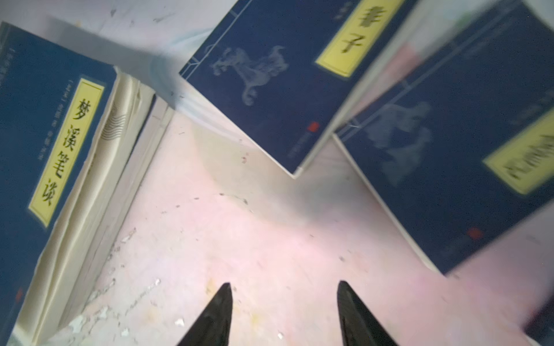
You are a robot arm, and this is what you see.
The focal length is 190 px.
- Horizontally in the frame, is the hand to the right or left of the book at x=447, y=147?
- left
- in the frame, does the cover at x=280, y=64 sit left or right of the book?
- left
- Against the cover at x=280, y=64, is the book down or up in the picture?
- down
